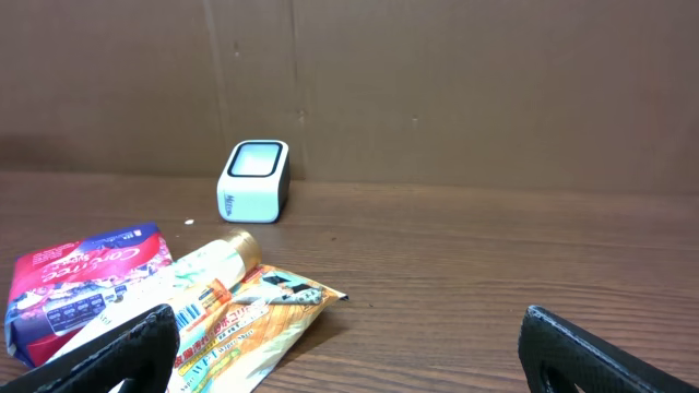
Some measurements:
is the gripper right of the red pack
yes
Does the TCP fall short of the red pack after 11 cm along its heading?
yes
